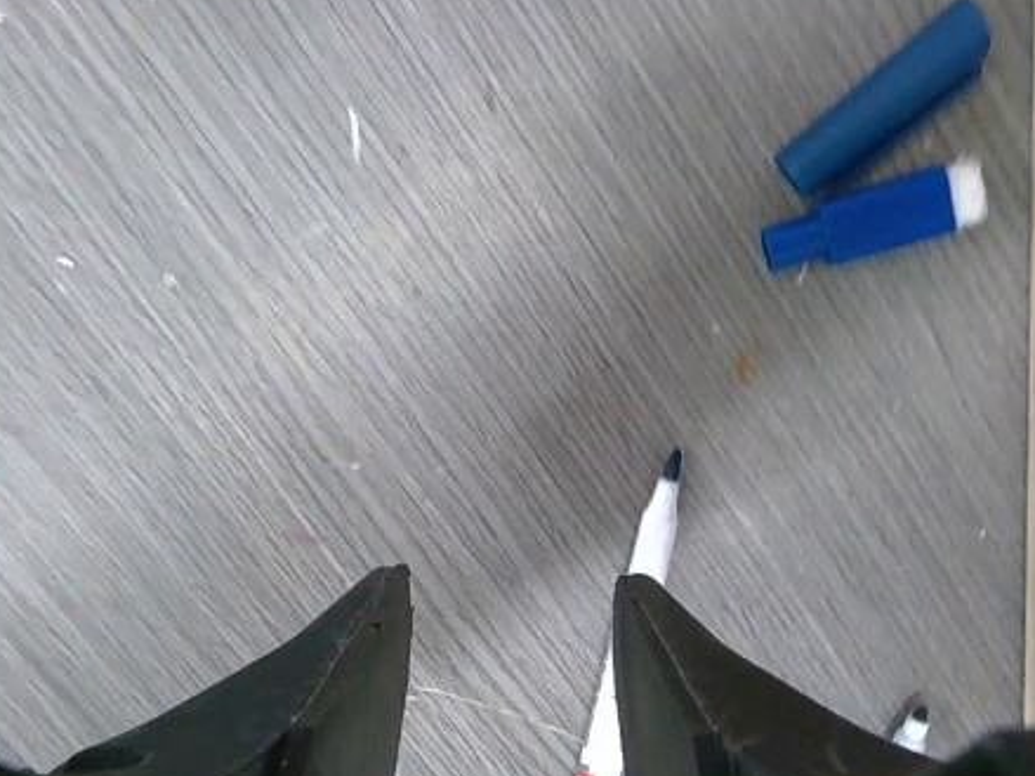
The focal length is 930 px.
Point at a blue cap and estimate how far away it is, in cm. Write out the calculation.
Pixel: (937, 67)
Endpoints: (869, 77), (913, 129)
Span in pixels = sqrt((913 - 869)**2 + (129 - 77)**2) = 68 px
True span ~ 1.3 cm
Depth = focal length * true span / span in pixels = 930 * 1.3 / 68 = 17.8 cm
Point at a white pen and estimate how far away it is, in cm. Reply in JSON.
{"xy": [600, 765], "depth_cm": 22.3}
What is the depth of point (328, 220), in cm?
19.3
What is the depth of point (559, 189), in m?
0.19
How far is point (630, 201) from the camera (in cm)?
18.7
